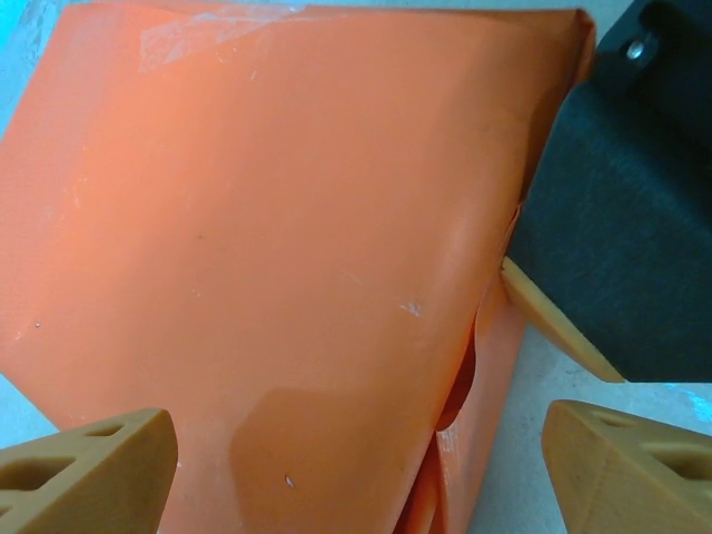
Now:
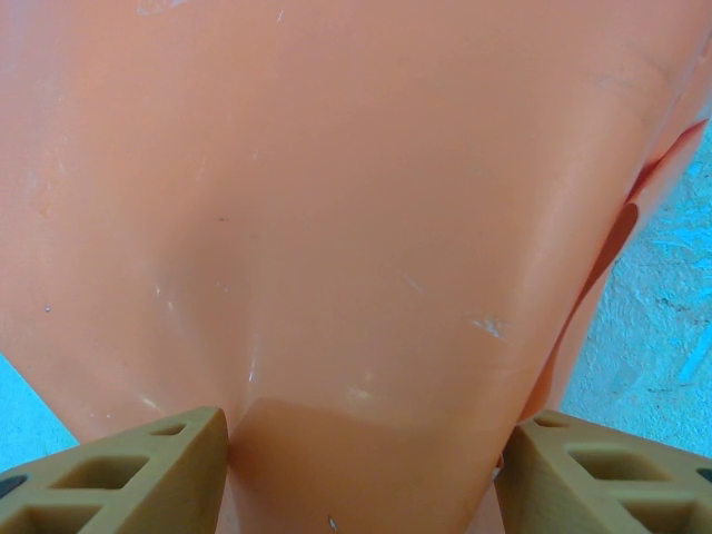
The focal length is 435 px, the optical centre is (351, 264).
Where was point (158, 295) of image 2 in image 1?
[147, 294]
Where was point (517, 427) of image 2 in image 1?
on the gripper
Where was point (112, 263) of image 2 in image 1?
[106, 269]
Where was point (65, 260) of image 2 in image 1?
[60, 271]
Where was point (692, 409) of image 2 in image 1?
[600, 383]
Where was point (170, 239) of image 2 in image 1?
[159, 246]
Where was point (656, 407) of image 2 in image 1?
[573, 384]
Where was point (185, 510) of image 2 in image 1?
on the gripper
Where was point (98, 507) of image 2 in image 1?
on the gripper
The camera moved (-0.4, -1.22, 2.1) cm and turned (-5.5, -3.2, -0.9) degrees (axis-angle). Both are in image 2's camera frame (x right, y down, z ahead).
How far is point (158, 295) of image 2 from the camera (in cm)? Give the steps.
Match in image 1: (147, 294)
Lens distortion: small
With the camera's turn undone = (147, 294) rotated by (5.5, 3.2, 0.9) degrees = (176, 249)
Shift in y = 249 - 295 = -46 px
Pixels from centre = 249 - 264 = -15 px
Depth = (focal length * move down - pixels from centre * move ahead) / shift = (435 * (-1.22) - (-15) * 2.1) / (-46) = (-530.7 - (-31.5)) / (-46) = -499.2 / (-46) = 10.9 cm
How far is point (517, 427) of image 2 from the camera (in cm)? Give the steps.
Match in image 1: it moves with the camera, so can't triangulate
Estimated depth: about 7.6 cm
